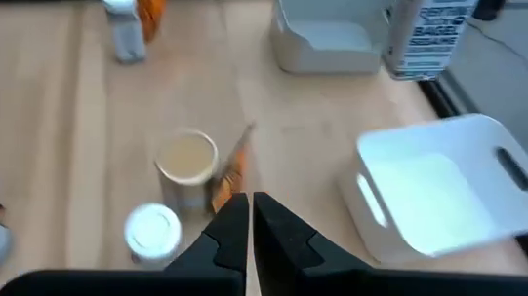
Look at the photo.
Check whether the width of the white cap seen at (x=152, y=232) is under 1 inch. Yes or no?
No.
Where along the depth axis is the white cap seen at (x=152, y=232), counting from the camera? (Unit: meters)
0.258 meters.
